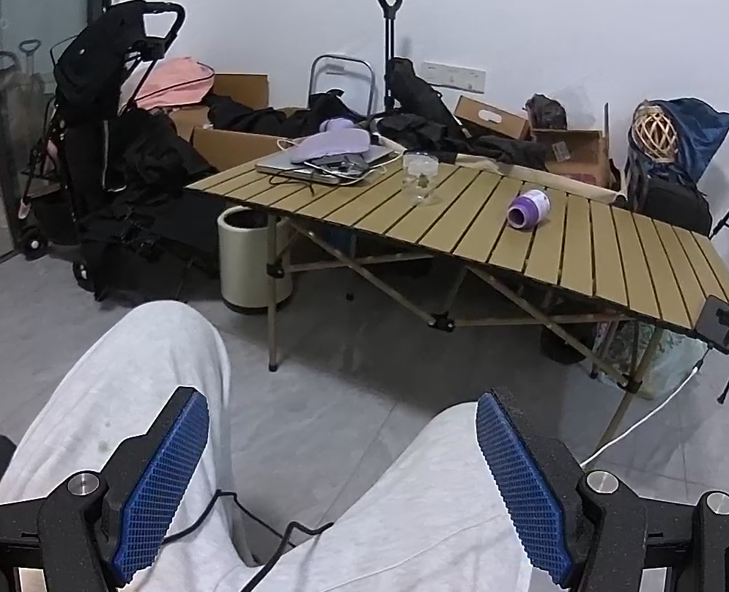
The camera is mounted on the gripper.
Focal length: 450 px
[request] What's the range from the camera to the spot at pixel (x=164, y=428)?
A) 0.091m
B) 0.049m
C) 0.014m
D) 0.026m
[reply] A
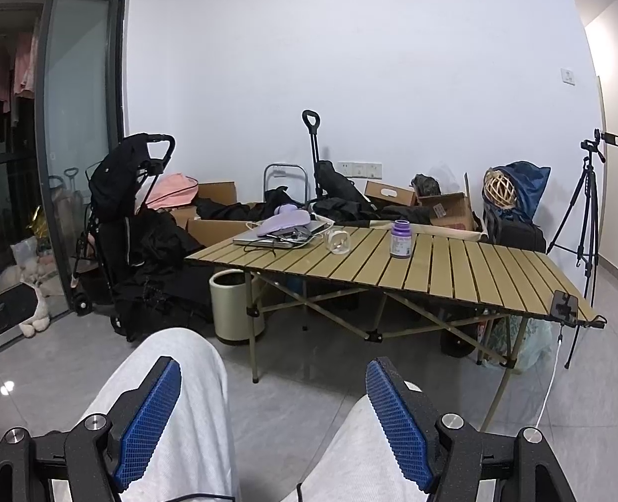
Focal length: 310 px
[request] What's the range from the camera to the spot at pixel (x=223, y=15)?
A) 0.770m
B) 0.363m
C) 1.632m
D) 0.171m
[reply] C
